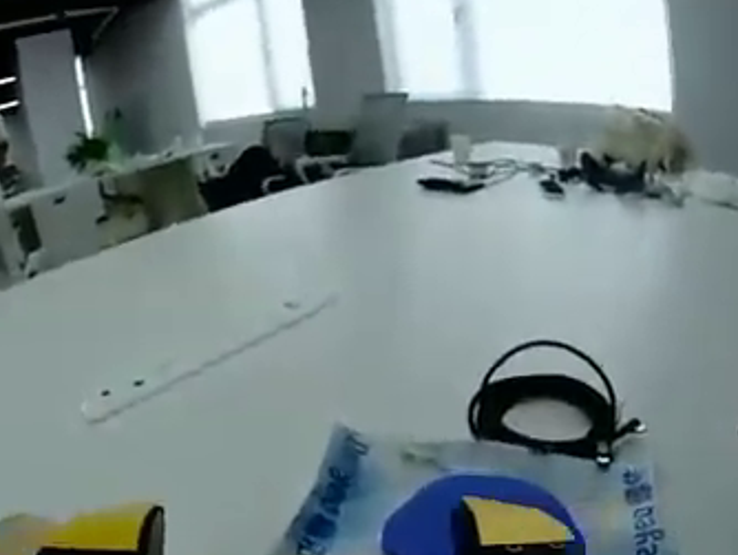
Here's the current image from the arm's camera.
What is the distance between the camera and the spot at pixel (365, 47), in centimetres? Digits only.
276.7
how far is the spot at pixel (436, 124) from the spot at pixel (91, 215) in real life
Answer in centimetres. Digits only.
225.1
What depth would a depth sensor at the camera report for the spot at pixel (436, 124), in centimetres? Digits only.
265.6
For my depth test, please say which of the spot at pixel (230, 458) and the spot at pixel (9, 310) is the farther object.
spot at pixel (9, 310)
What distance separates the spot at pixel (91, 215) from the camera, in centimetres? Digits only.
264.8
